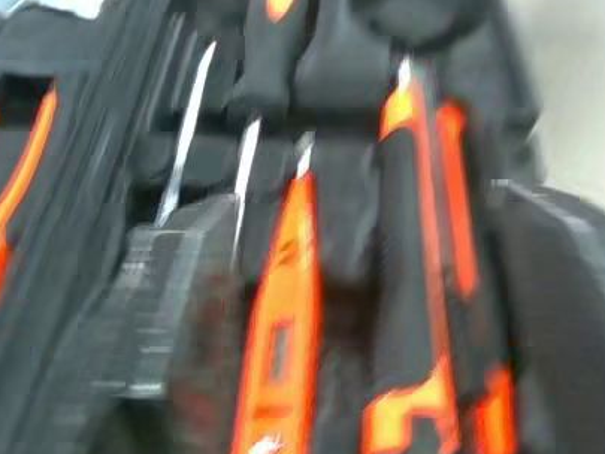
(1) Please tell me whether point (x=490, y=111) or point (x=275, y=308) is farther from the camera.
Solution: point (x=490, y=111)
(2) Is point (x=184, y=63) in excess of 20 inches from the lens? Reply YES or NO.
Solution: NO
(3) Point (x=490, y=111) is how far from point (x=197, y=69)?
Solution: 4.2 inches
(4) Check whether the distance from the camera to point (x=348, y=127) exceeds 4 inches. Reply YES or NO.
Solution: YES
